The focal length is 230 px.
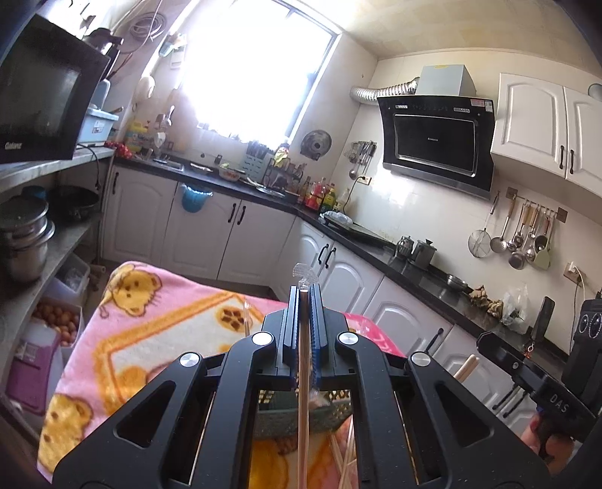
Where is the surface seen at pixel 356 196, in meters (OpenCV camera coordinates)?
(0.484, -0.380, 1.954)

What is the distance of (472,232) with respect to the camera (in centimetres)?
110.4

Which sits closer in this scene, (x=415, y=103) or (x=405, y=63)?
(x=415, y=103)

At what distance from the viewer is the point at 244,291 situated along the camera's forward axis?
157.3 cm

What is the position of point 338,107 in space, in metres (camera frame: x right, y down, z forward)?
(0.371, -1.313, 2.022)

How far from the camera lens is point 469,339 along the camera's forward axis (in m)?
0.60

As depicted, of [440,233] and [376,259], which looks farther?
[440,233]

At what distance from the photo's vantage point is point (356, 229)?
1.39 meters

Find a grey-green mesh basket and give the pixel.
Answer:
[278, 418]

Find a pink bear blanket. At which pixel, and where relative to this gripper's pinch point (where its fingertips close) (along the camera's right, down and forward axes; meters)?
(151, 327), offset (-0.291, 0.136, 0.229)

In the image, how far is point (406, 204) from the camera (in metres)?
1.54

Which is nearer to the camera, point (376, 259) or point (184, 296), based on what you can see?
point (184, 296)

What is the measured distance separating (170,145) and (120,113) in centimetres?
50.9

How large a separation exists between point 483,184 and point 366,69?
1.88m

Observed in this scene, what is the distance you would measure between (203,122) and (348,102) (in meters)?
1.43

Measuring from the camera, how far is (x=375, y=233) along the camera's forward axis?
5.653 feet

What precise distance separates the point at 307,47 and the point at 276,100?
28.76 inches

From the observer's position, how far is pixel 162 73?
3.865ft

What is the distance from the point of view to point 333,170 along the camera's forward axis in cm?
223.8
